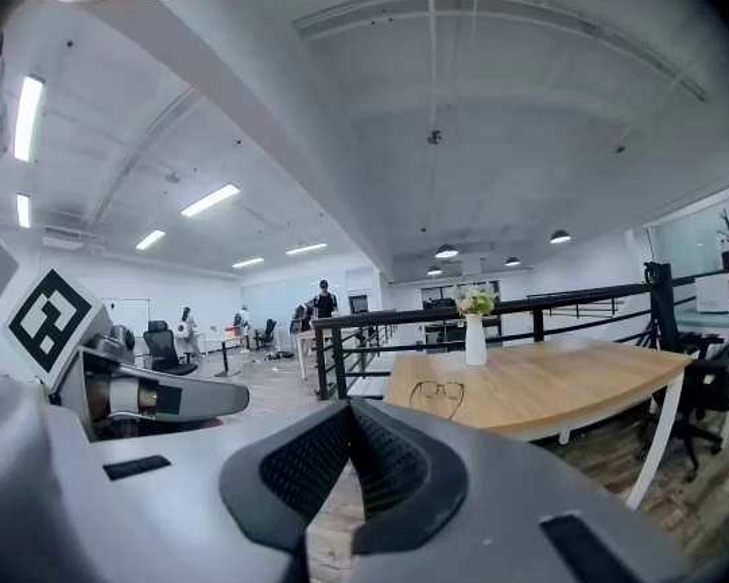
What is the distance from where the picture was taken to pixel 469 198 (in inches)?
163.75

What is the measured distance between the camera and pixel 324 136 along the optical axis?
168.2cm

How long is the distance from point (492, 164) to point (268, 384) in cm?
545.9

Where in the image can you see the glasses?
(429,389)

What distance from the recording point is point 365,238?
3087 millimetres

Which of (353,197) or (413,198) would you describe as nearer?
(353,197)

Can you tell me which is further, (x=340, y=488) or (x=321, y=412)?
(x=340, y=488)

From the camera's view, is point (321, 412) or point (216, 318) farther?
point (216, 318)

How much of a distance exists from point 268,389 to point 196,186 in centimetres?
389.2

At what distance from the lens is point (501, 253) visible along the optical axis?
5.947 meters

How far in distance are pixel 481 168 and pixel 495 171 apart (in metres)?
0.325

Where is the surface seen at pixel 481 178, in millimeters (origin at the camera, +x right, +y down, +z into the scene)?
(2343, -2248, 3498)

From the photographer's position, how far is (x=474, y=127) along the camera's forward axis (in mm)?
2376

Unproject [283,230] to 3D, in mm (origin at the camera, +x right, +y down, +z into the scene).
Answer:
(-2240, -1713, 5321)

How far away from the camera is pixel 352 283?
5905 mm

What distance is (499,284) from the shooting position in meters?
5.990

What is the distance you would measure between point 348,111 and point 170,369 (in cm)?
415.3

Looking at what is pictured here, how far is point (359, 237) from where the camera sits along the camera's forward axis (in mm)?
2977
